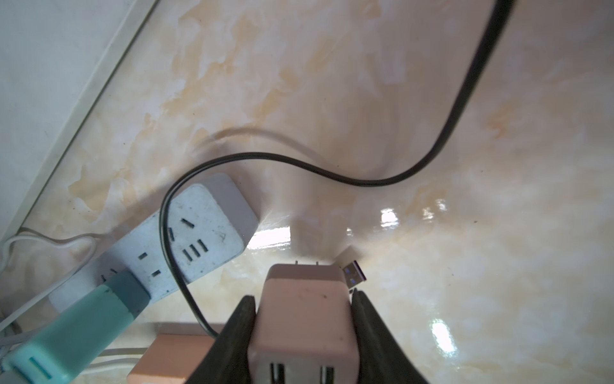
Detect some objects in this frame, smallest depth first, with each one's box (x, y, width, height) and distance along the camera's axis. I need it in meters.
- teal charger: [2, 270, 148, 114], 0.100 m
- white power strip: [49, 173, 209, 139], 0.120 m
- orange box: [127, 334, 87, 50], 0.169 m
- white cable: [81, 358, 58, 16], 0.206 m

